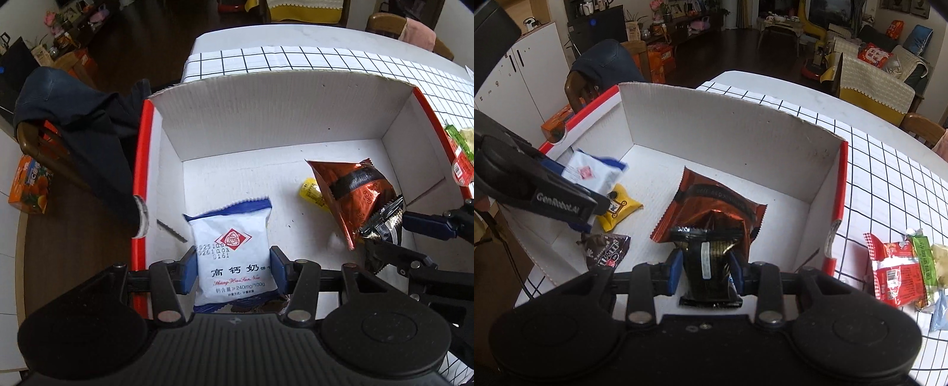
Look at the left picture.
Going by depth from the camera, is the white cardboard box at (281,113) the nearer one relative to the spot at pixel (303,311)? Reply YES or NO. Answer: NO.
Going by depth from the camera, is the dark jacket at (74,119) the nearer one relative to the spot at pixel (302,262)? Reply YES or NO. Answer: NO.
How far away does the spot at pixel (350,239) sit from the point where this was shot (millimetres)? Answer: 157 mm.
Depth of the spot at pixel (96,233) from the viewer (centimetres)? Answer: 103.5 cm.
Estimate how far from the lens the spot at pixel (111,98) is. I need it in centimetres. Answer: 54.4 cm.
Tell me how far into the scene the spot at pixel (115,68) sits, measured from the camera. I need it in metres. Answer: 1.587 m.
